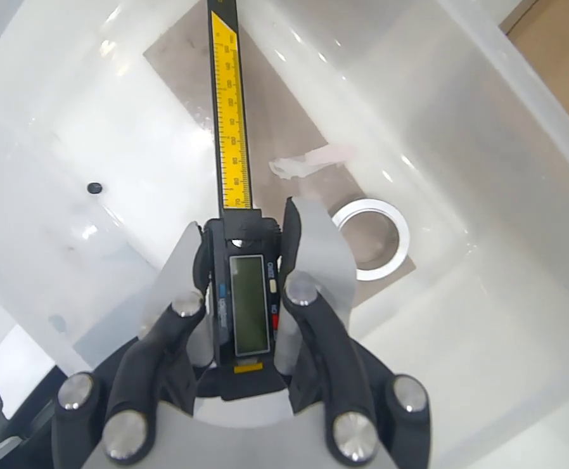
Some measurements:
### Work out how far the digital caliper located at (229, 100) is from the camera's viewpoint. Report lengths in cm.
12.8 cm.

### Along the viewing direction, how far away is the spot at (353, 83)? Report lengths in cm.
18.4 cm.

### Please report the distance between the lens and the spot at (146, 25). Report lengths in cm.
17.5 cm.

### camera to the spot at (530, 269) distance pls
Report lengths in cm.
20.6 cm.

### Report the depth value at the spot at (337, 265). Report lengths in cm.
9.4 cm.

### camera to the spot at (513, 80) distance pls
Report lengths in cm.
9.6 cm.

